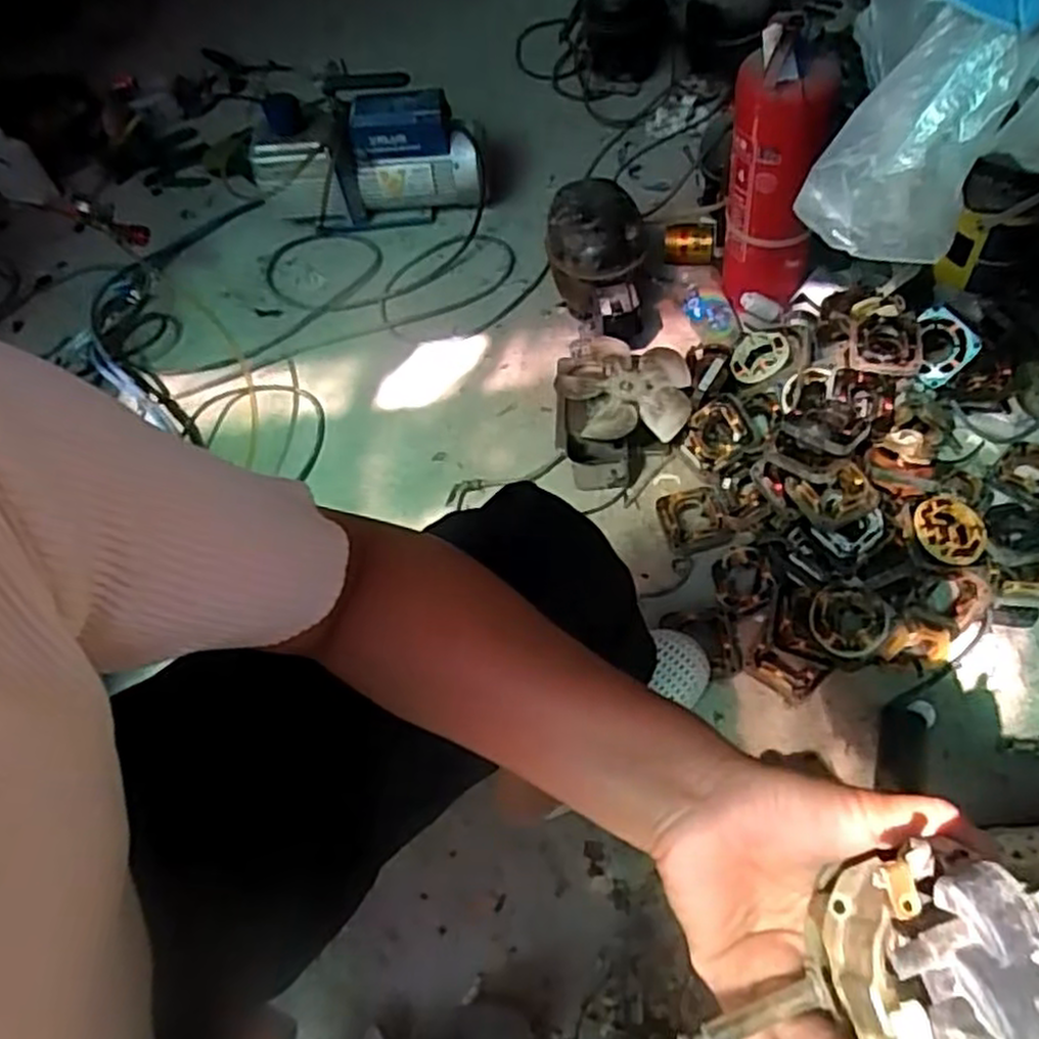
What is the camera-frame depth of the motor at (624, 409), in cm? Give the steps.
Opposite edges: (603, 336), (603, 489)
Actual size across the view ≈ 21.3 cm
Apparent size = 489 - 336 = 153 px
Focal length ≈ 770 px
Depth = focal length × actual size / apparent size = 770 × 21.3 / 153 = 107.2 cm
